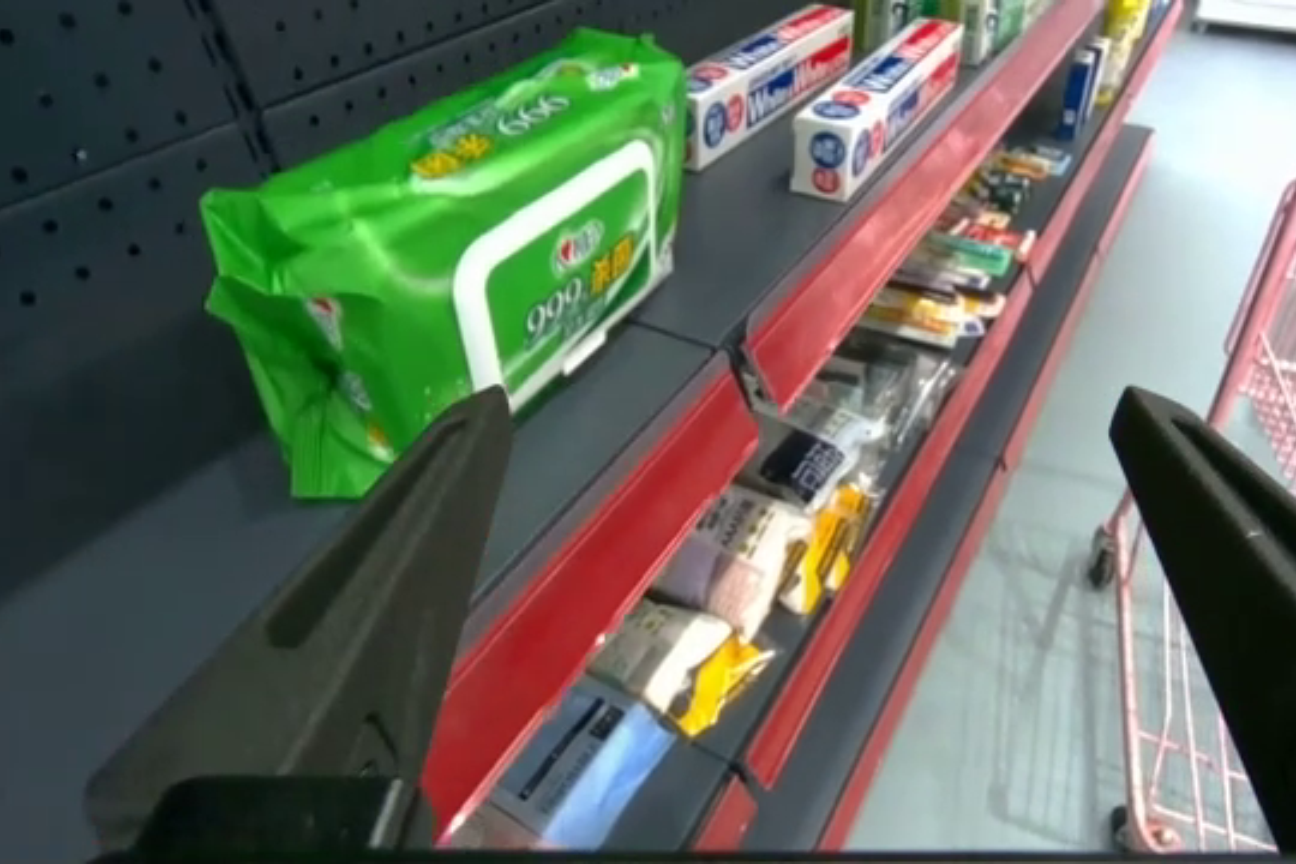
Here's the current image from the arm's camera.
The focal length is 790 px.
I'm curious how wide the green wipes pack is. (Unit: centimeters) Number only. 11.0
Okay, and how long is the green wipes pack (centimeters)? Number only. 18.6
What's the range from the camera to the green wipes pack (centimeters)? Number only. 24.4
